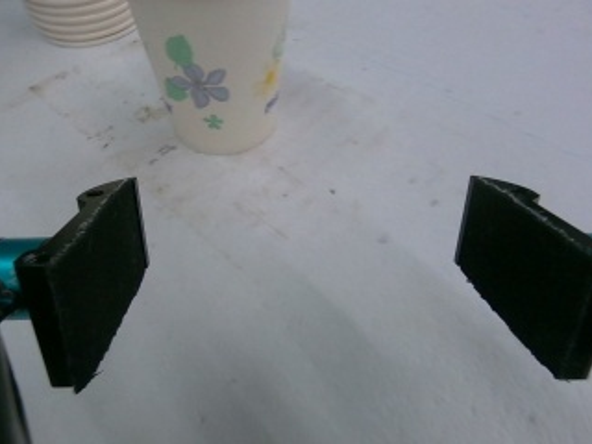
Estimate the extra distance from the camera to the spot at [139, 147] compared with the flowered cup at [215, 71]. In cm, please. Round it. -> 4
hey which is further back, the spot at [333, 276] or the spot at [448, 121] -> spot at [448, 121]
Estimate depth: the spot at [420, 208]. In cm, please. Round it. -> 18
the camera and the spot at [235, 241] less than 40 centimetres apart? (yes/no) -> Yes.
